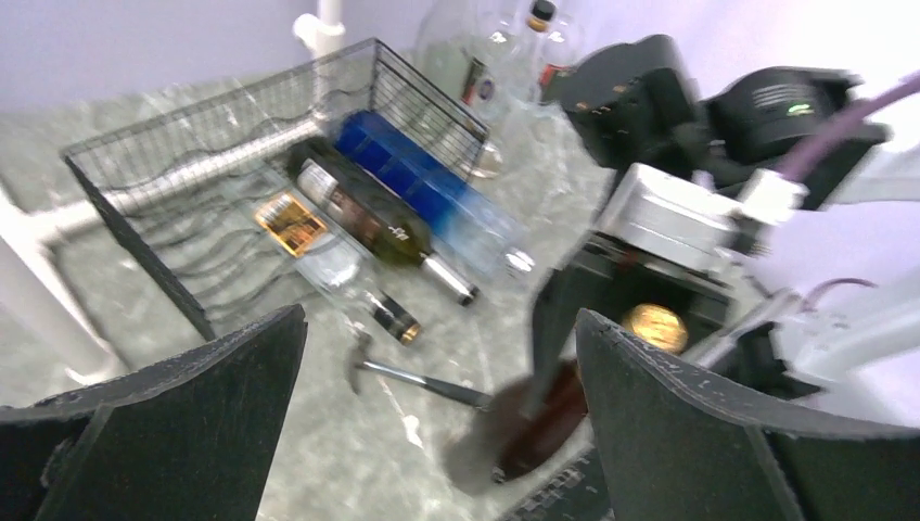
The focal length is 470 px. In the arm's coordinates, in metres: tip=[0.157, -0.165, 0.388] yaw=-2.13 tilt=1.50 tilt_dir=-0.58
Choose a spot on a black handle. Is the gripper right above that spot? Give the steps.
Black handle: pixel (458, 393)
Where the gripper would land: (334, 495)
Offset right in the image ≈ 0.118 m
Offset up in the image ≈ 0.108 m
Image right, in the arm's axes = (cos(yaw), sin(yaw)) = (cos(-2.13), sin(-2.13)) = (-0.531, -0.848)
Image up, in the arm's axes = (-sin(yaw), cos(yaw)) = (0.848, -0.531)
Move = offset right × image right + offset up × image up = 0.118 × (-0.531, -0.848) + 0.108 × (0.848, -0.531) = (0.029, -0.157) m
Goal = tip + move = (0.157, -0.165) + (0.029, -0.157) = (0.186, -0.322) m
Distance to move = √(0.029² + (-0.157)²) = 0.160 m
Lined up (within 0.02 m)? 0.160 ≥ 0.02, so no
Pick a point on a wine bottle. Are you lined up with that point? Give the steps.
Wine bottle: pixel (369, 211)
Where the gripper would land: (334, 495)
Offset right in the image ≈ -0.013 m (as if seen from straight overhead; perspective puts the point's pixel right of the landing spot)
Offset up in the image ≈ 0.284 m
Image right, in the arm's axes = (cos(yaw), sin(yaw)) = (cos(-2.13), sin(-2.13)) = (-0.531, -0.848)
Image up, in the arm's axes = (-sin(yaw), cos(yaw)) = (0.848, -0.531)
Move = offset right × image right + offset up × image up = -0.013 × (-0.531, -0.848) + 0.284 × (0.848, -0.531) = (0.248, -0.140) m
Goal = tip + move = (0.157, -0.165) + (0.248, -0.140) = (0.405, -0.305) m
Distance to move = √(0.248² + (-0.140)²) = 0.285 m
Lined up (within 0.02 m)? 0.285 ≥ 0.02, so no
